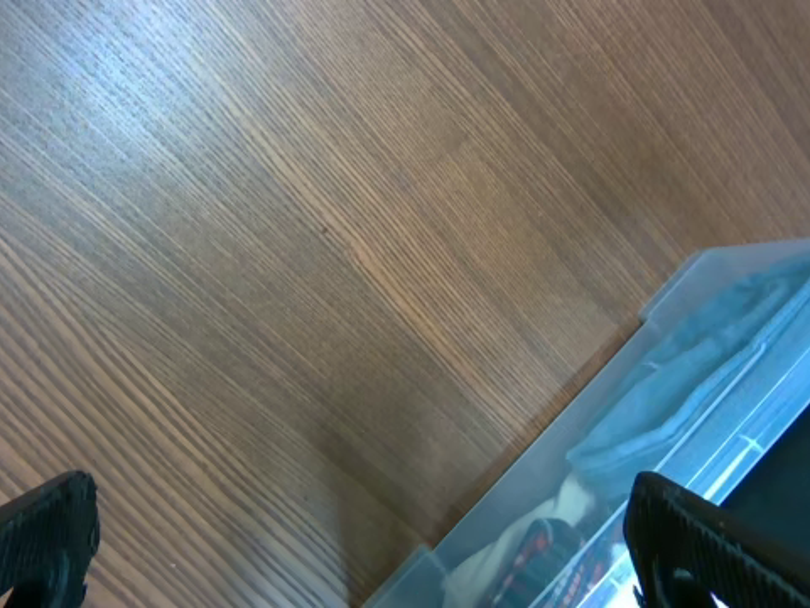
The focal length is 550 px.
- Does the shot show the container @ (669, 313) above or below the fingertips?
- above
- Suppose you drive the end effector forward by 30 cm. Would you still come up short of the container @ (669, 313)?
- nope
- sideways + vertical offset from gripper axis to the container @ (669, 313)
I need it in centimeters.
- 18.8 cm right, 8.1 cm down
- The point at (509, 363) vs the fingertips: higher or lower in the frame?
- higher
